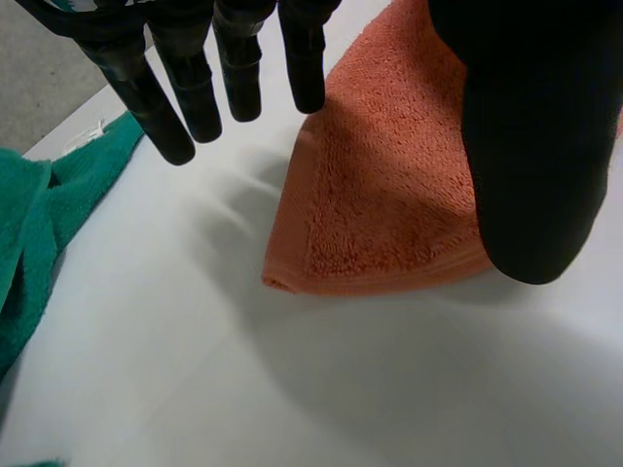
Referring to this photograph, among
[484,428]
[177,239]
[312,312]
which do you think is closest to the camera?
[484,428]

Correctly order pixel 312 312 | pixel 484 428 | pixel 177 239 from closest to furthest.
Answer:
pixel 484 428
pixel 312 312
pixel 177 239

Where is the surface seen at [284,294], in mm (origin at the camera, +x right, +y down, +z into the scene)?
(-12, 24, 162)

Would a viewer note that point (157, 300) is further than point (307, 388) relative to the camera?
Yes

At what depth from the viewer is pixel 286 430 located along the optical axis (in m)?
0.130

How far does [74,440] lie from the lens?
0.530 ft

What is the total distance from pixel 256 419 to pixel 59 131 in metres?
0.524

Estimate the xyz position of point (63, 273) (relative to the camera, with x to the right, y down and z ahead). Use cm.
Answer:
(-15.5, 2.3, 23.6)

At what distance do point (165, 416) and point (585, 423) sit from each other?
0.142 m

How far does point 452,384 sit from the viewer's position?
0.387ft

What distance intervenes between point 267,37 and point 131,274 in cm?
23.8

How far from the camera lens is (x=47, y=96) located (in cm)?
51.3

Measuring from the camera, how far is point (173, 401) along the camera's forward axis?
0.154 metres

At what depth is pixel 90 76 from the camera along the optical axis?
533 millimetres

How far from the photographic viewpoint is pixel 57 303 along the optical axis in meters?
0.222

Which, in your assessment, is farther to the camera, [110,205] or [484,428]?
[110,205]

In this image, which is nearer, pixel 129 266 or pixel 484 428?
pixel 484 428

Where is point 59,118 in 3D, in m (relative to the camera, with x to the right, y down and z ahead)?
(-0.354, -0.167, 0.531)

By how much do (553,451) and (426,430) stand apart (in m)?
0.032

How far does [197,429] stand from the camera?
0.143 m

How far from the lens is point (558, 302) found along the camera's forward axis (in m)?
0.119

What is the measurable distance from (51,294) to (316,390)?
0.614ft

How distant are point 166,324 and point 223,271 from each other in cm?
3.6
